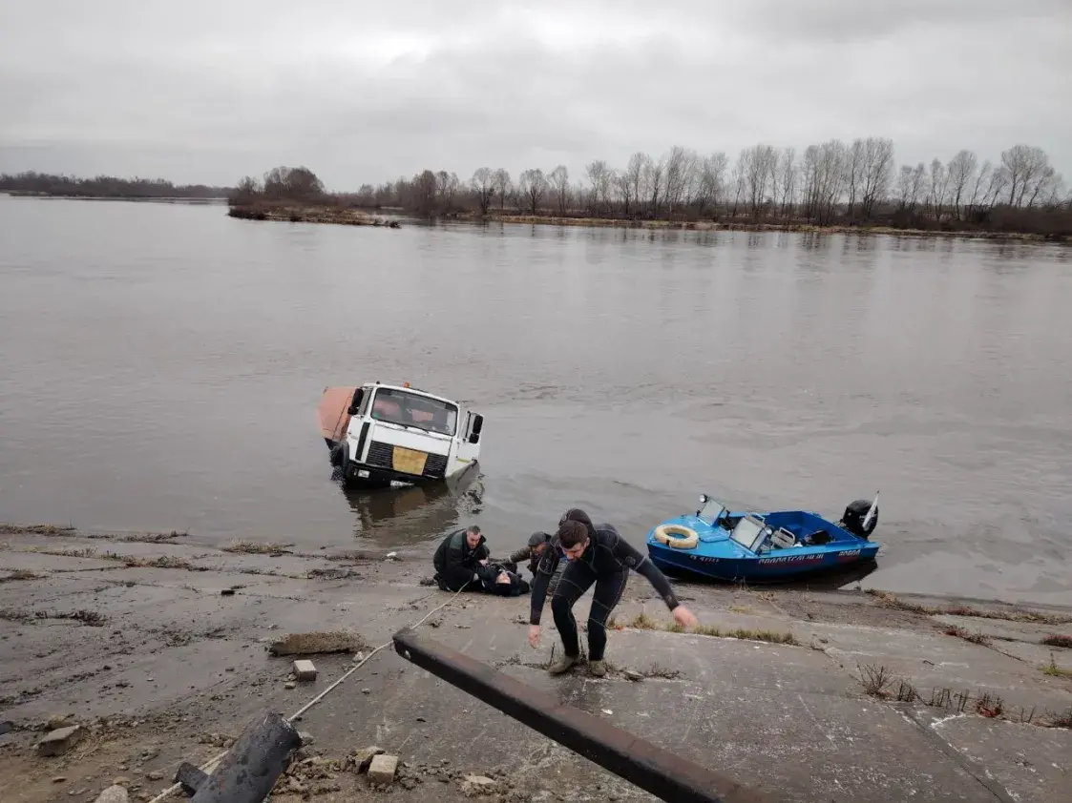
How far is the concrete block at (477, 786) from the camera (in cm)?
475.8
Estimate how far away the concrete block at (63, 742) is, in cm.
496.1
